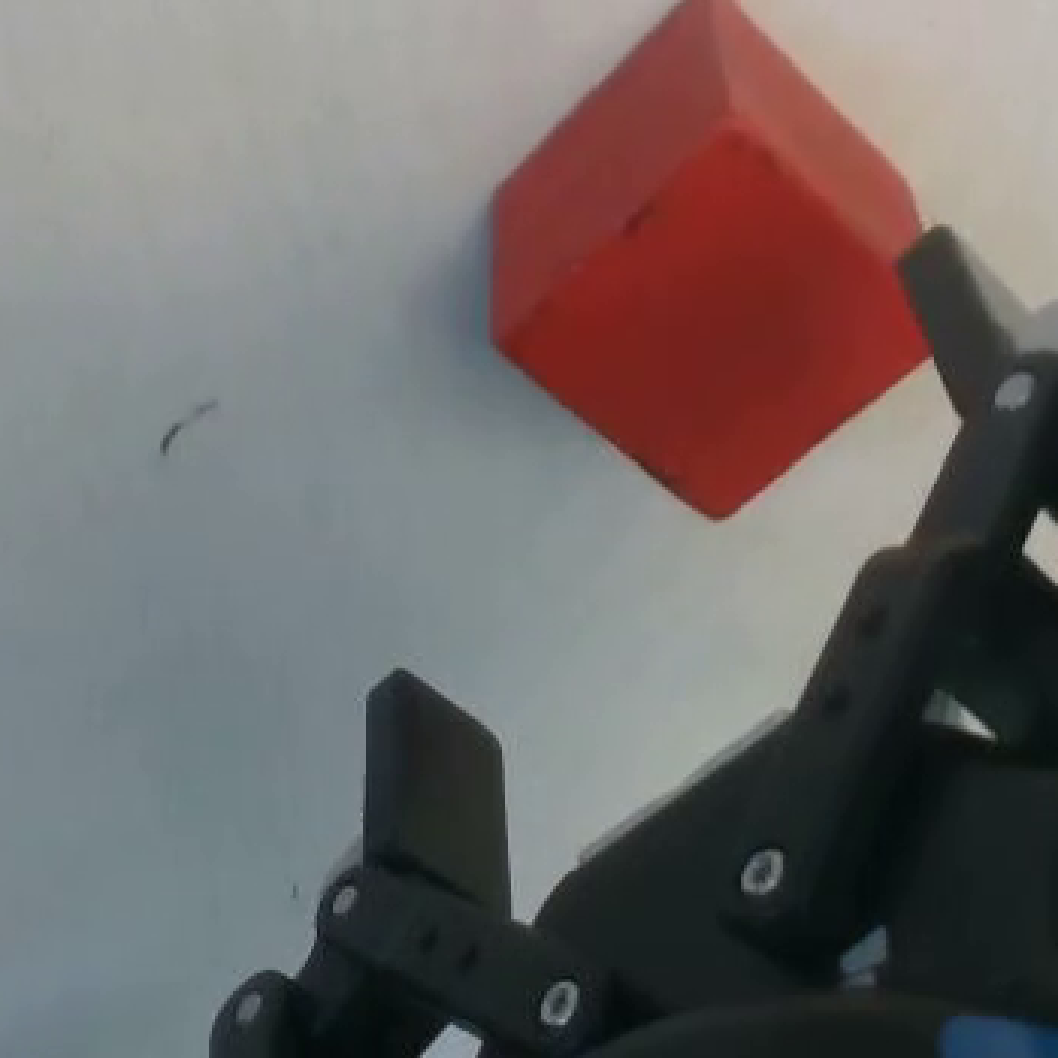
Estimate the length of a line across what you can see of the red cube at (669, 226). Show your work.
Real span: about 6.8 cm
Endpoints: (565, 122), (855, 412)
Span in the image = sqrt((855 - 565)^2 + (412 - 122)^2) = 410 px
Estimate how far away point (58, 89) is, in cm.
30.3
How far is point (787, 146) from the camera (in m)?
0.258
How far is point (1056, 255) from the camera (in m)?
0.316
